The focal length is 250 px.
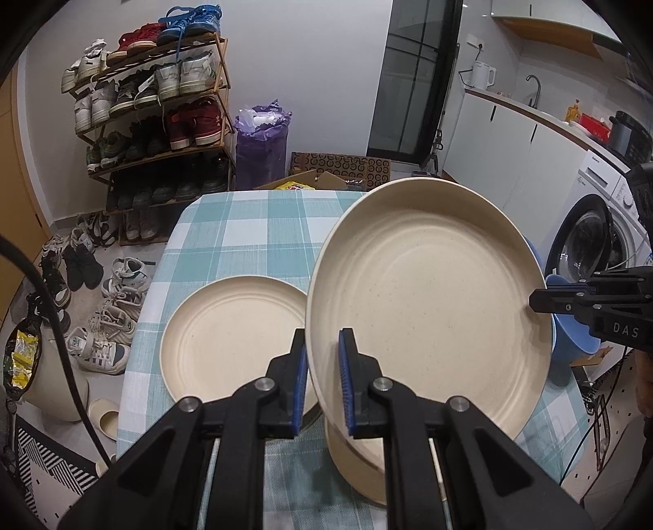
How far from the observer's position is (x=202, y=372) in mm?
239

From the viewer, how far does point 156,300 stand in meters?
0.30

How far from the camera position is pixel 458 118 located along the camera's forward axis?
5.073 feet

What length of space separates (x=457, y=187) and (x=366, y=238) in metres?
0.08

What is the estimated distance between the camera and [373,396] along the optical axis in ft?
0.24

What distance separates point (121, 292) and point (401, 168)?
2.02 metres

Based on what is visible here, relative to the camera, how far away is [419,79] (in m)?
1.35

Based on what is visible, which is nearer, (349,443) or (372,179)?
(349,443)

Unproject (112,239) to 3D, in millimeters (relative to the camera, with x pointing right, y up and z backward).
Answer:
(-1105, 159, -944)

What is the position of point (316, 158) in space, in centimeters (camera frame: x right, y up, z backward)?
(-3.7, 51.8, -107.4)

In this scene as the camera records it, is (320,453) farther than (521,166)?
No

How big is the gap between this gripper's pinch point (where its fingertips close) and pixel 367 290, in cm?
3.8

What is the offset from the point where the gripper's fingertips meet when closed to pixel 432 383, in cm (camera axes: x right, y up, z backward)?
(6.5, -3.4, 0.0)

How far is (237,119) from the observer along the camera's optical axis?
0.71 m

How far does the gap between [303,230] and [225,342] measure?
0.24 m

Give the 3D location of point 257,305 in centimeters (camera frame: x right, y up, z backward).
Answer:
(-8.6, -4.5, -31.2)

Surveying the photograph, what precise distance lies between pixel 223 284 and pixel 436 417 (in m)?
0.29

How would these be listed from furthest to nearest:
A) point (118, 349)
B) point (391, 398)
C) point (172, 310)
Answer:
point (118, 349) > point (172, 310) > point (391, 398)

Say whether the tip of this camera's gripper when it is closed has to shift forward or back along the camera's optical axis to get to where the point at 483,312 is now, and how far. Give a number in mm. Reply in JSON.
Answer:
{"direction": "forward", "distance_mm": 23}

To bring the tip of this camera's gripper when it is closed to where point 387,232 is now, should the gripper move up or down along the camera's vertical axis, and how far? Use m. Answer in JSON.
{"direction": "up", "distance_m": 0.060}

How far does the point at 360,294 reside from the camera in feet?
0.47

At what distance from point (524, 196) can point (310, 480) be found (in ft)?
5.36

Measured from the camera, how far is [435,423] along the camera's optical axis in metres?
0.06

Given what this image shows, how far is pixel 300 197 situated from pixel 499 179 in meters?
1.49

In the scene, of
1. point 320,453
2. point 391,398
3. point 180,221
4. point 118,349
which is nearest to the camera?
point 391,398

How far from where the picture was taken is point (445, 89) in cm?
137.1
